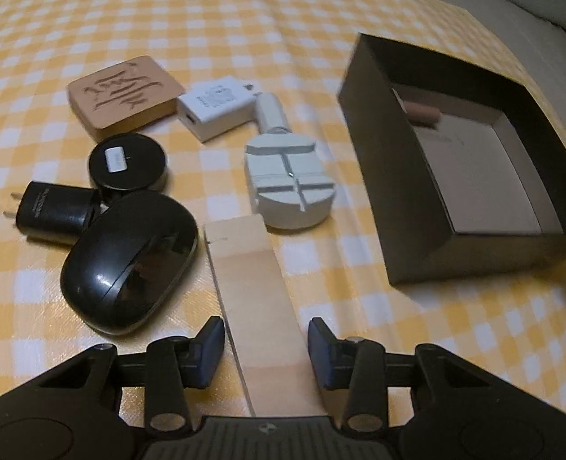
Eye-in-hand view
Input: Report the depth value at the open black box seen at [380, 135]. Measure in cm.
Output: About 20.4 cm from the camera.
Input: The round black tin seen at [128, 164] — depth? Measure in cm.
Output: About 17.6 cm.
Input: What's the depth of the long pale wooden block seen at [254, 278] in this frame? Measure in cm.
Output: Around 16.0 cm.
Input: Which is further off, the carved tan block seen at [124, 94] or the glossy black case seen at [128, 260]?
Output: It's the carved tan block.
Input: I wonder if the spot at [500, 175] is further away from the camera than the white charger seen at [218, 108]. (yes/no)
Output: Yes
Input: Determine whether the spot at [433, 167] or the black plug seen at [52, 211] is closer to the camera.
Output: The black plug seen at [52, 211] is closer.
